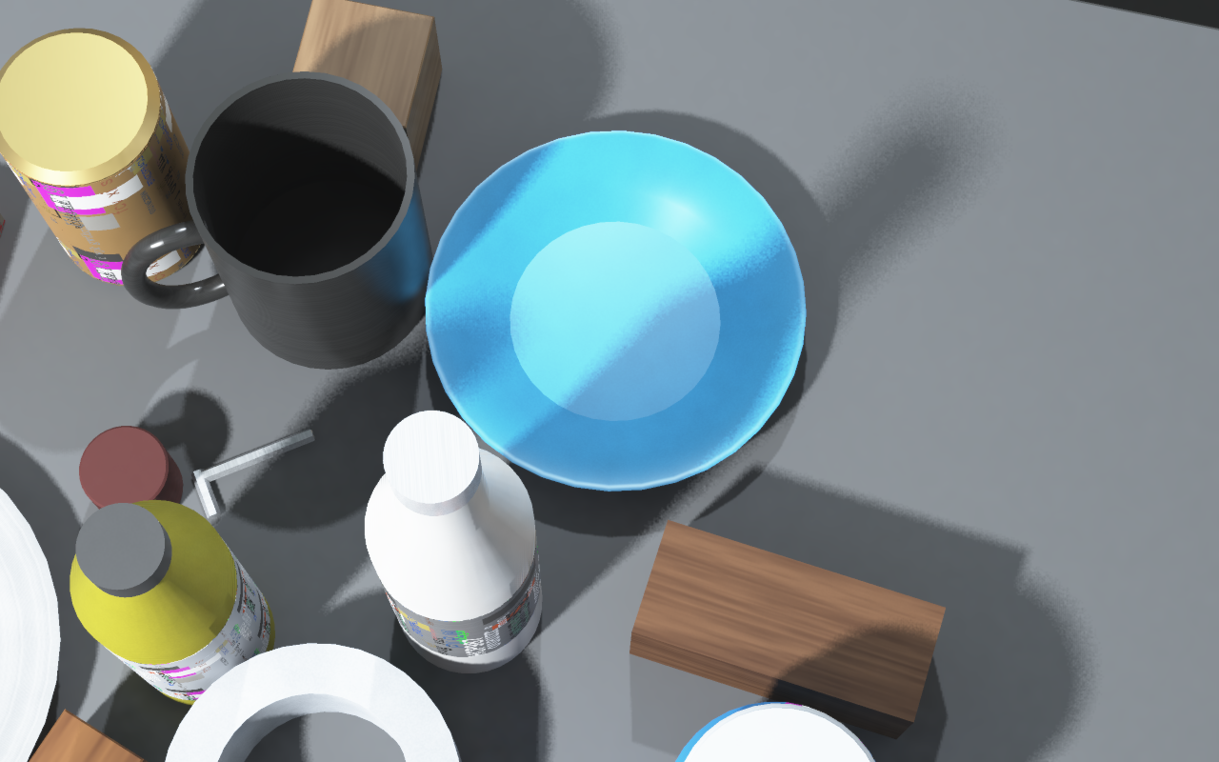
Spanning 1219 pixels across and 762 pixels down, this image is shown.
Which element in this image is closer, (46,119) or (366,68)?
(46,119)

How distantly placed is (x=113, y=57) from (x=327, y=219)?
13.8cm

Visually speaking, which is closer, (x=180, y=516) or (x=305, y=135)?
(x=180, y=516)

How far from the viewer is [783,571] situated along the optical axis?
0.845m

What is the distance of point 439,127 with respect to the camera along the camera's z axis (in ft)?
3.126

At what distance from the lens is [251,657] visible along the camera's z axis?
84.9 cm

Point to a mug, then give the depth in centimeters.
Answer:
(302, 213), 93.6 centimeters

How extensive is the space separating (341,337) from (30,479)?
0.148m

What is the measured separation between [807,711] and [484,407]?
0.679 ft

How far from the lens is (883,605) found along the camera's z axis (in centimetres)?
84.2

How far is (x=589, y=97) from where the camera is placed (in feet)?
3.143

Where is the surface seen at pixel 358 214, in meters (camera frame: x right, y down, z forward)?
(-0.109, -0.072, 0.936)

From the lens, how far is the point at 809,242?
3.079 ft

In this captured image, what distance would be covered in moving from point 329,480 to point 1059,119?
0.359 m

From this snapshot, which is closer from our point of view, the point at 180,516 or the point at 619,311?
the point at 180,516

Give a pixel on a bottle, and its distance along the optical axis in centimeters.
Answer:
[454, 546], 71.8 centimeters

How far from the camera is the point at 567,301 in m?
0.925

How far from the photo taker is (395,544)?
73.0 centimetres

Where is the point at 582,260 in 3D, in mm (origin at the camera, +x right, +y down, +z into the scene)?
(-12, -52, 931)
